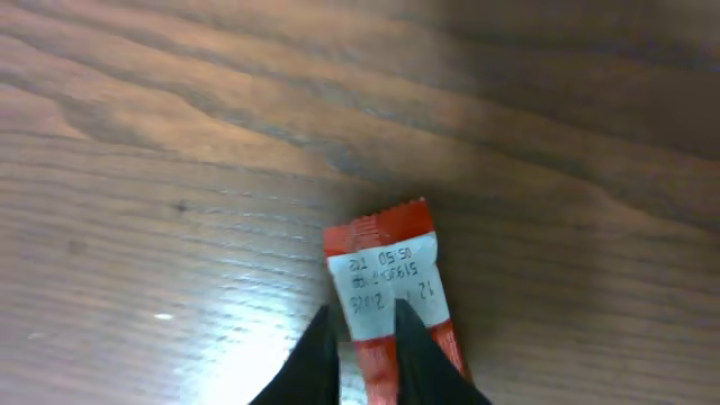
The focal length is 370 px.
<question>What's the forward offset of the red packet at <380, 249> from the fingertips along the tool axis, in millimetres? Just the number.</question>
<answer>16</answer>
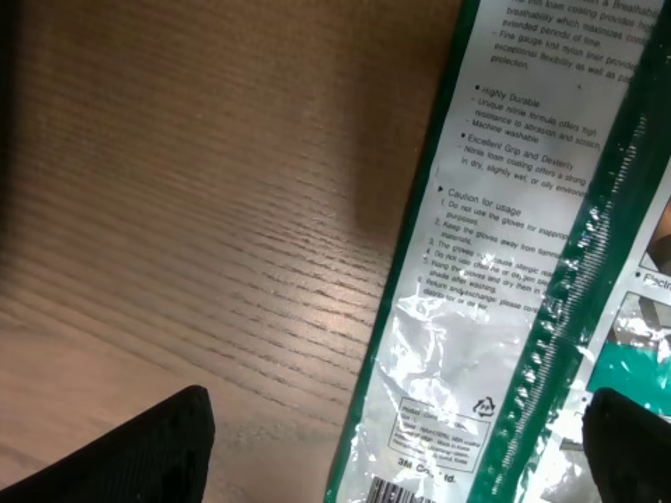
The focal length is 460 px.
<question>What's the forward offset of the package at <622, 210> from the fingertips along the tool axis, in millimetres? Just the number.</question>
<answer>64</answer>
